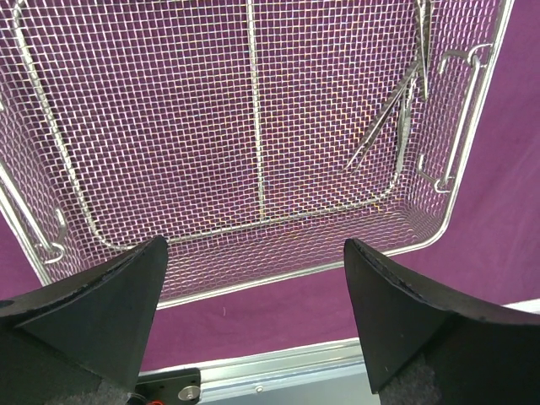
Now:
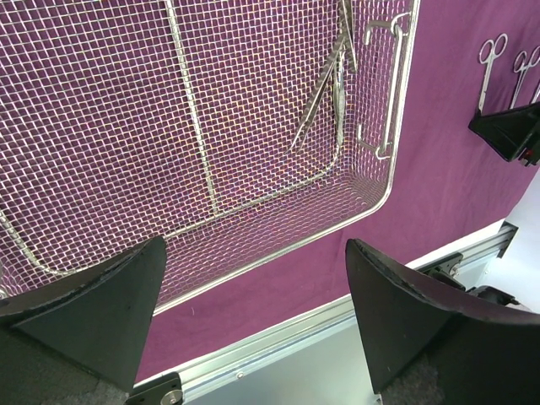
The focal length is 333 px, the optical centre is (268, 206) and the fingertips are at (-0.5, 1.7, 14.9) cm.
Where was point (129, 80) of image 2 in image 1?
[203, 81]
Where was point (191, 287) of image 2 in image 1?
[224, 284]
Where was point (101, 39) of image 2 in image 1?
[184, 42]
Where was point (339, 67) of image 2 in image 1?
[409, 93]
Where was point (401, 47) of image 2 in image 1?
[476, 79]
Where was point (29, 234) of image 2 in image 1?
[95, 205]
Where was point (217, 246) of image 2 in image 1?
[257, 251]
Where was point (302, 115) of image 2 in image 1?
[363, 136]
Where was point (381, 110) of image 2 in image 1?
[447, 142]
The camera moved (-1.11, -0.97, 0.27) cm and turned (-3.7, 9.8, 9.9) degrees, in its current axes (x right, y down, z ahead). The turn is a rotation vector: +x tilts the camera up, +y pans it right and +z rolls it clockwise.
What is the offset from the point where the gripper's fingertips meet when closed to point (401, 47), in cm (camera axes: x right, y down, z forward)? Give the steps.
In image 1: (476, 79)
Lens distortion: small, but the shift is too small to rely on once the turn is undone
Depth by eye ≈ 25.8 cm
Right of the camera = (x − centre x) × depth ÷ focal length = (401 − 268) × 25.8 ÷ 333 = 10.3 cm
Down from the camera = (y − centre y) × depth ÷ focal length = (47 − 206) × 25.8 ÷ 333 = -12.3 cm
Offset = (right, down, depth) − fingertips = (10.3, -12.3, 25.8) − (-0.5, 1.7, 14.9) = (10.8, -14.0, 10.9) cm
Is that point where the fingertips would close? no
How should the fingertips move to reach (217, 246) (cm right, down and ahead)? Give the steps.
In image 1: (257, 251)
Lens distortion: small
Corrected for the turn = (257, 251) rotated by (3.7, -9.8, -9.9) degrees = (206, 236)
Shift in x = 206 − 217 = -11 px
Pixels from centre = 206 − 268 = -62 px
Depth = (focal length × move right − pixels from centre × move ahead) ÷ shift = (333 × (-1.11) − (-62) × 0.27) ÷ (-11) = (-369.63 − (-16.74)) ÷ (-11) = -352.89 ÷ (-11) = 32.1 cm
Right of the camera = (x − centre x) × depth ÷ focal length = (217 − 268) × 32.1 ÷ 333 = -4.9 cm
Down from the camera = (y − centre y) × depth ÷ focal length = (246 − 206) × 32.1 ÷ 333 = 3.9 cm
Offset = (right, down, depth) − fingertips = (-4.9, 3.9, 32.1) − (-0.5, 1.7, 14.9) = (-4.4, 2.2, 17.2) cm
Is that point where the fingertips would close? no
